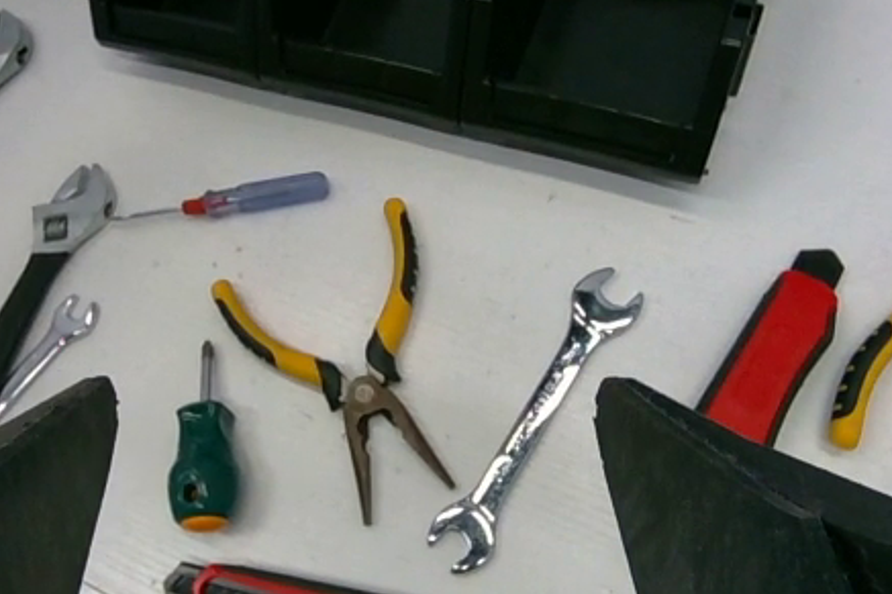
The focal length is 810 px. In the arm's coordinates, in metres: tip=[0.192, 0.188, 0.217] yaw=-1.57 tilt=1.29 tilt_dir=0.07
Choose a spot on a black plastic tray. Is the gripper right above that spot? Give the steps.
Black plastic tray: pixel (392, 68)
Spot straight below the gripper: (489, 544)
Offset right in the picture ~ -0.026 m
Offset up in the picture ~ 0.229 m
Picture right, in the arm's axes = (cos(yaw), sin(yaw)) = (cos(-1.57), sin(-1.57)) = (0.001, -1.000)
Picture up, in the arm's axes = (-sin(yaw), cos(yaw)) = (1.000, 0.001)
Move = offset right * picture right + offset up * picture up = -0.026 * (0.001, -1.000) + 0.229 * (1.000, 0.001) = (0.229, 0.026) m
Goal = tip + move = (0.192, 0.188) + (0.229, 0.026) = (0.421, 0.214) m
Distance to move = sqrt(0.229**2 + 0.026**2) = 0.230 m
Lined up (within 0.02 m)? 0.230 >= 0.02, so no
